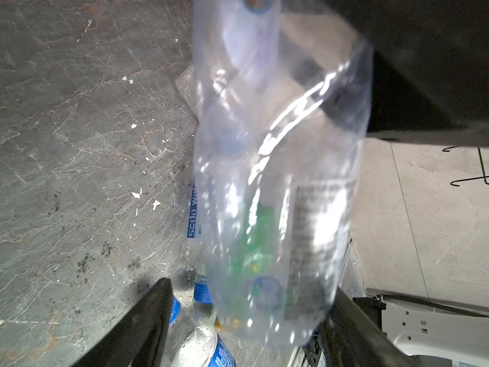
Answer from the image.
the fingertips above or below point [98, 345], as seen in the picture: above
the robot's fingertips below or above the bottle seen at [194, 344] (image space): above
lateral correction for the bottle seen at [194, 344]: left
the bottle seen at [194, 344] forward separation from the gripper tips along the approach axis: 6.1 centimeters
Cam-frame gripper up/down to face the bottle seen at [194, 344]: down
